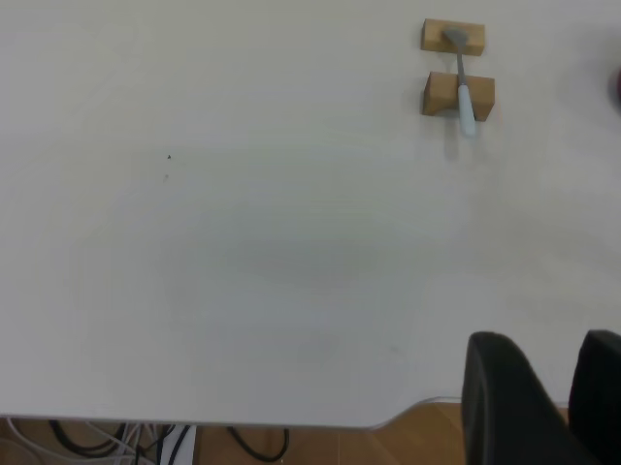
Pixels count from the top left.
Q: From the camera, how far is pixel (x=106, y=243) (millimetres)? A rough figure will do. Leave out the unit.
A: 517
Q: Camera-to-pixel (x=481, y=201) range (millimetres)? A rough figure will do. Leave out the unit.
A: 543
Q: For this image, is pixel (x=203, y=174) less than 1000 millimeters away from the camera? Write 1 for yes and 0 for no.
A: 1
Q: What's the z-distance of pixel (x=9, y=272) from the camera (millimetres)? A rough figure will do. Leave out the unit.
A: 504
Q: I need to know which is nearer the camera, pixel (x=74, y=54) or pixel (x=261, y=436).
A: pixel (x=74, y=54)
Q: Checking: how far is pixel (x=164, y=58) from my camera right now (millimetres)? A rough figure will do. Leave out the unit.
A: 601
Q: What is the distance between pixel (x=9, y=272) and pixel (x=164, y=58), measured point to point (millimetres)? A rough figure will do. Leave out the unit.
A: 254
